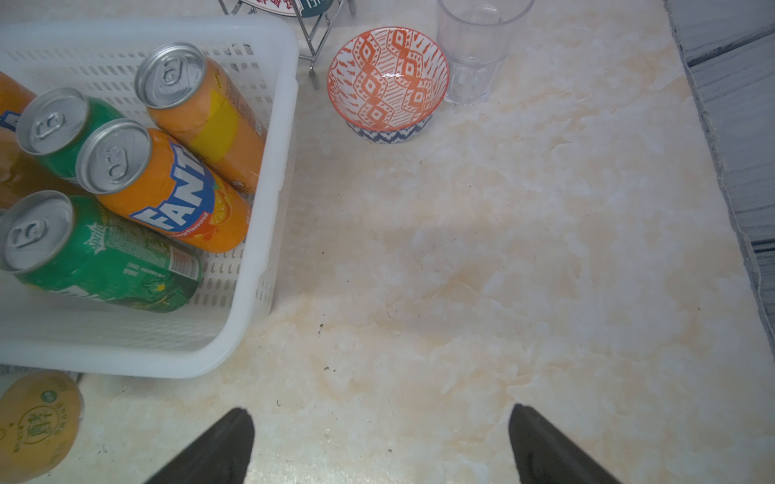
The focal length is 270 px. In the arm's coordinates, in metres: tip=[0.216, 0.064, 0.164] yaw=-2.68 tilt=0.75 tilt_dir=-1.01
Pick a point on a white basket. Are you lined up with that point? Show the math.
White basket: at (269, 234)
Where the gripper would land if lowered vertically: (399, 366)
Gap right in the picture: about -0.078 m
Gap up in the picture: about 0.080 m
Picture right, in the arm's axes = (cos(yaw), sin(yaw)) = (cos(-2.68), sin(-2.68)) = (-0.895, -0.445)
Picture up, in the arm's axes = (-sin(yaw), cos(yaw)) = (0.445, -0.895)
Move = gap right * picture right + gap up * picture up = -0.078 * (-0.895, -0.445) + 0.080 * (0.445, -0.895) = (0.105, -0.037) m
Target = tip + move = (0.216, 0.064) + (0.105, -0.037) = (0.321, 0.027) m
Length of the move = sqrt(0.105^2 + (-0.037)^2) = 0.111 m
Lined up (within 0.02 m)? 0.111 >= 0.02, so no
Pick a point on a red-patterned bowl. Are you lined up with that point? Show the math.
Red-patterned bowl: at (388, 83)
Where the gripper would land if lowered vertically: (399, 366)
Gap right in the picture: about -0.010 m
Gap up in the picture: about 0.276 m
Picture right, in the arm's axes = (cos(yaw), sin(yaw)) = (cos(-2.68), sin(-2.68)) = (-0.895, -0.445)
Picture up, in the arm's axes = (-sin(yaw), cos(yaw)) = (0.445, -0.895)
Move = gap right * picture right + gap up * picture up = -0.010 * (-0.895, -0.445) + 0.276 * (0.445, -0.895) = (0.132, -0.243) m
Target = tip + move = (0.216, 0.064) + (0.132, -0.243) = (0.348, -0.179) m
Length of the move = sqrt(0.132^2 + (-0.243)^2) = 0.277 m
Lined up (within 0.02 m)? 0.277 >= 0.02, so no
